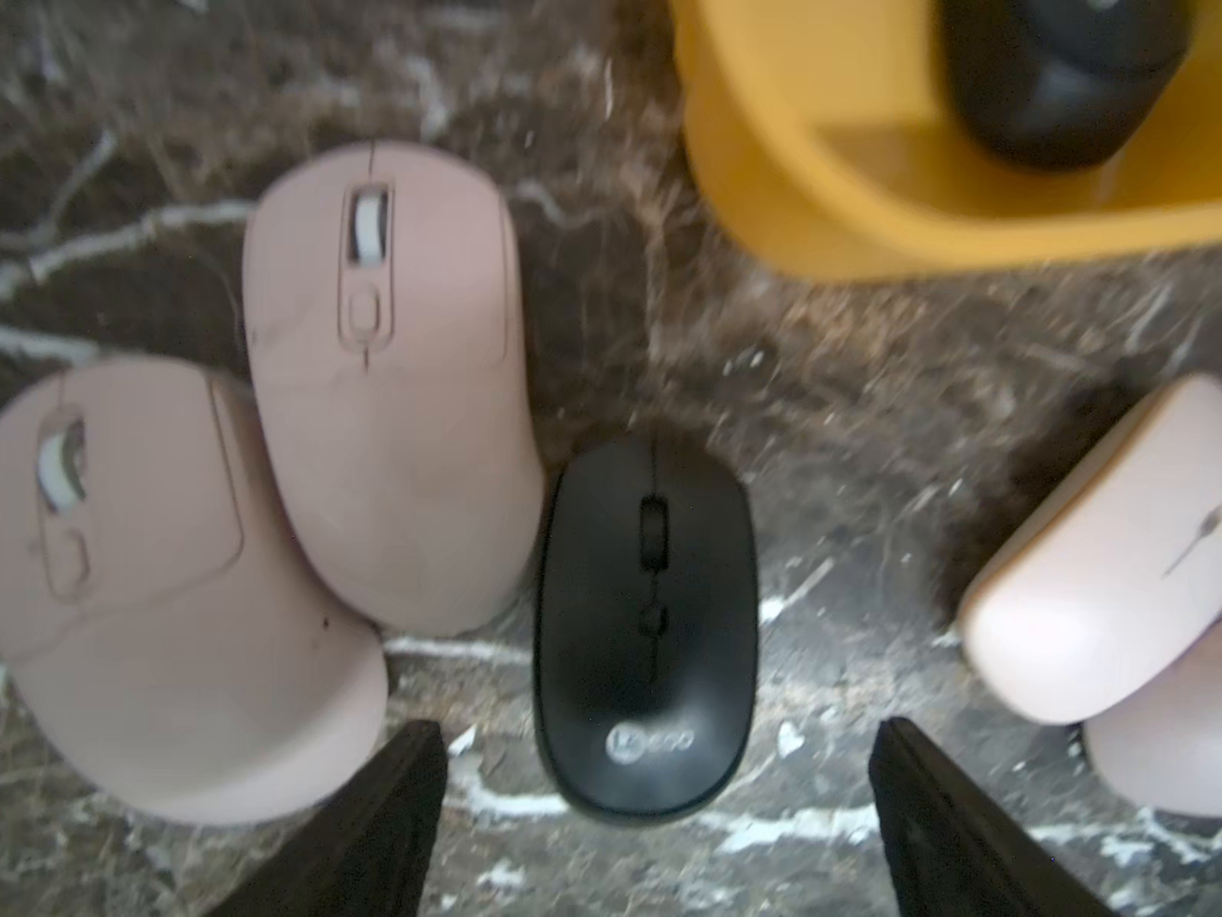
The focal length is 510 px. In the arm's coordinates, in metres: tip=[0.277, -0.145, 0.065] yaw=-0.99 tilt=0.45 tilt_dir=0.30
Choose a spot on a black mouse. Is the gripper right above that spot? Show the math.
Black mouse: pixel (648, 571)
Spot straight below the gripper: (640, 681)
Offset right in the image ≈ 0.002 m
Offset up in the image ≈ 0.024 m
Image right, in the arm's axes = (cos(yaw), sin(yaw)) = (cos(-0.99), sin(-0.99)) = (0.549, -0.836)
Image up, in the arm's axes = (-sin(yaw), cos(yaw)) = (0.836, 0.549)
Move = offset right × image right + offset up × image up = 0.002 × (0.549, -0.836) + 0.024 × (0.836, 0.549) = (0.021, 0.012) m
Goal = tip + move = (0.277, -0.145) + (0.021, 0.012) = (0.298, -0.133) m
Distance to move = √(0.021² + 0.012²) = 0.024 m
Lined up (within 0.02 m)? 0.024 ≥ 0.02, so no
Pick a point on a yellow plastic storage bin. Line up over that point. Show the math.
Yellow plastic storage bin: pixel (842, 173)
Spot straight below the gripper: (640, 681)
Offset right in the image ≈ 0.028 m
Offset up in the image ≈ 0.093 m
Image right, in the arm's axes = (cos(yaw), sin(yaw)) = (cos(-0.99), sin(-0.99)) = (0.549, -0.836)
Image up, in the arm's axes = (-sin(yaw), cos(yaw)) = (0.836, 0.549)
Move = offset right × image right + offset up × image up = 0.028 × (0.549, -0.836) + 0.093 × (0.836, 0.549) = (0.093, 0.028) m
Goal = tip + move = (0.277, -0.145) + (0.093, 0.028) = (0.370, -0.117) m
Distance to move = √(0.093² + 0.028²) = 0.097 m
Lined up before moving (within 0.02 m)? 0.097 ≥ 0.02, so no
